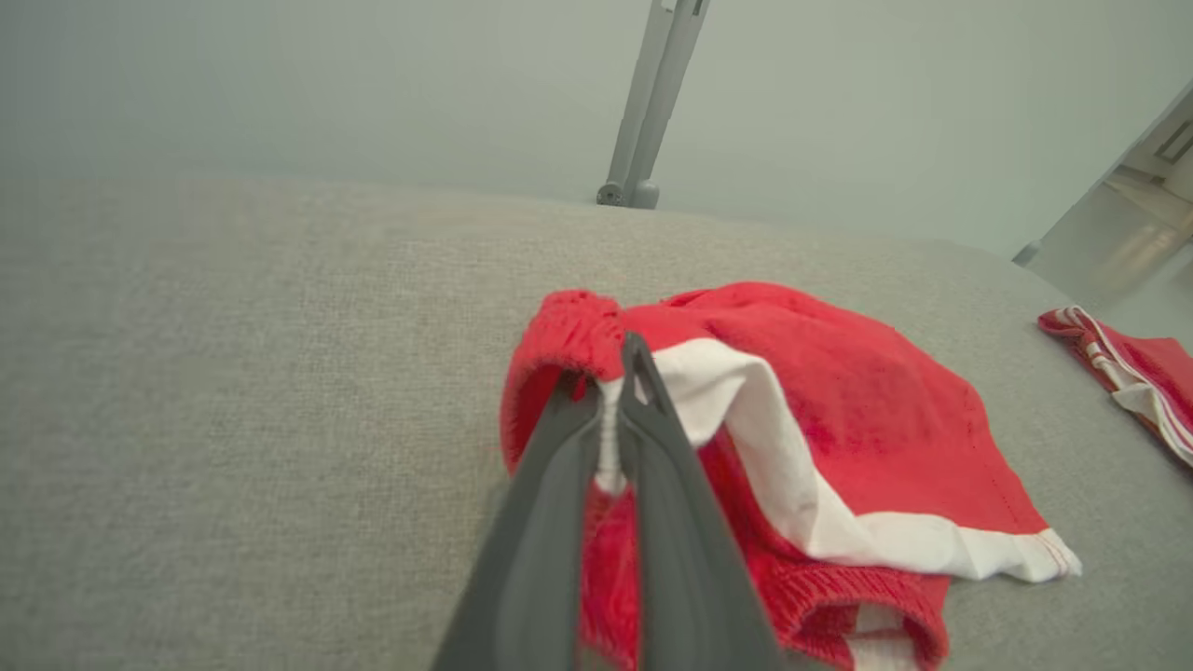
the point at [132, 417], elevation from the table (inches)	0.0
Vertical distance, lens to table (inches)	6.5
